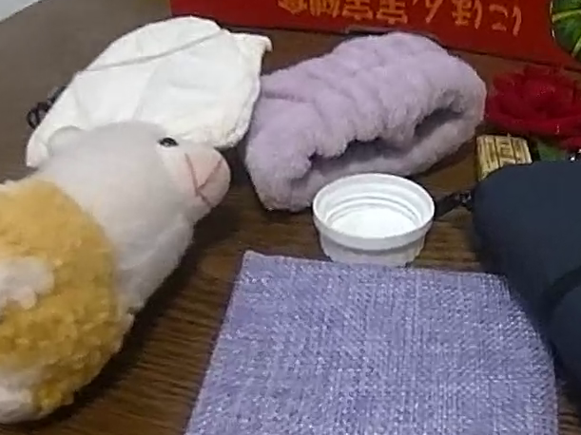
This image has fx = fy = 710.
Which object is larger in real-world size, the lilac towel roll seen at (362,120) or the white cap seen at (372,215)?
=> The lilac towel roll.
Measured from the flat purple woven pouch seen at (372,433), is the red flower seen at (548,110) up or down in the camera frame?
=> Up.
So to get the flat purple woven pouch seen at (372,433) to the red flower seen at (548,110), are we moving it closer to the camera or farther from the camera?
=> Farther.
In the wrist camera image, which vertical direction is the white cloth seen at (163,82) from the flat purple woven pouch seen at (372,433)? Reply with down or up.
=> Up.
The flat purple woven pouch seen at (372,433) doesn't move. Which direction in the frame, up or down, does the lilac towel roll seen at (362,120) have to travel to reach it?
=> Down.
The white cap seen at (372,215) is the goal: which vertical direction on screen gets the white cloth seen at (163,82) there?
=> Down.
